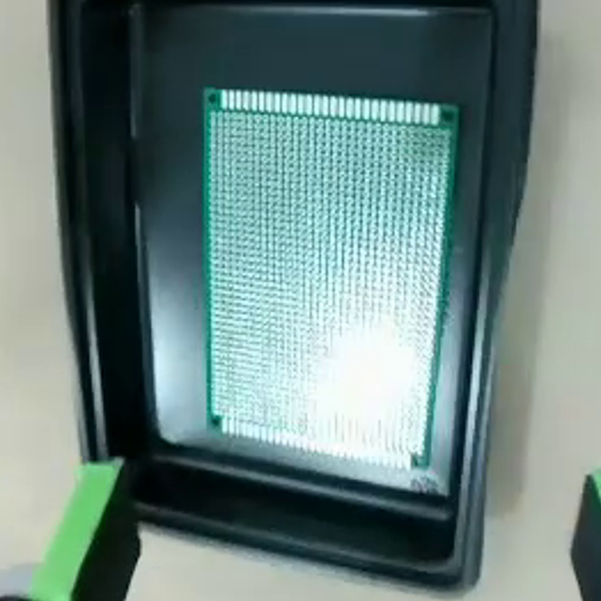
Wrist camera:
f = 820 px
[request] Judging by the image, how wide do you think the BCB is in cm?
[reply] 8cm
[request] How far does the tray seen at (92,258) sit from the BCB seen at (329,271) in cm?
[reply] 7cm
